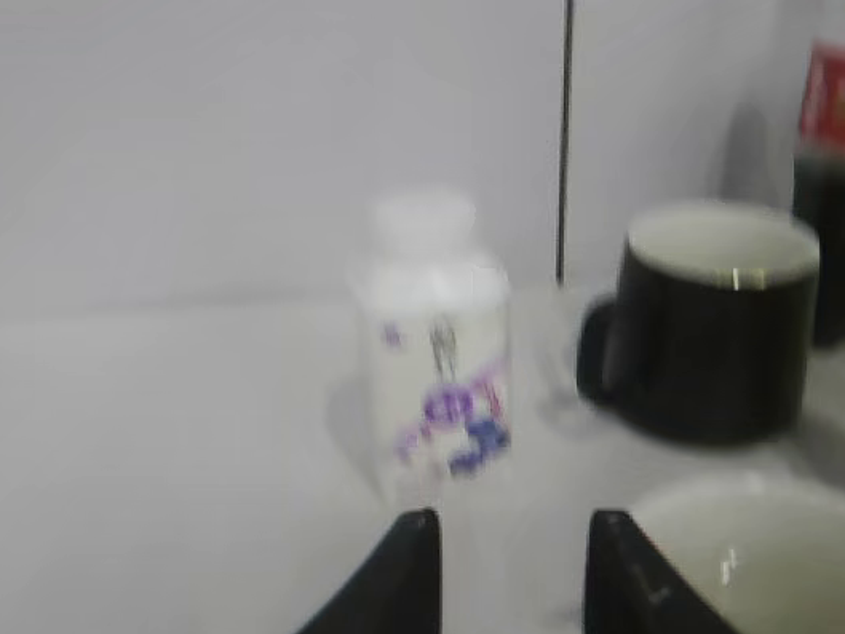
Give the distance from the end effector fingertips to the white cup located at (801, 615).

116 millimeters

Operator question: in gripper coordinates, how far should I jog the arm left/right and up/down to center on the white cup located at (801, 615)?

75 millimeters right, 58 millimeters down

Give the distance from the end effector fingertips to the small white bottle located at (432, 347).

165 millimeters

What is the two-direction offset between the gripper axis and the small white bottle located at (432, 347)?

26 millimeters left, 21 millimeters down

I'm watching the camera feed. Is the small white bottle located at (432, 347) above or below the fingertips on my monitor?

above

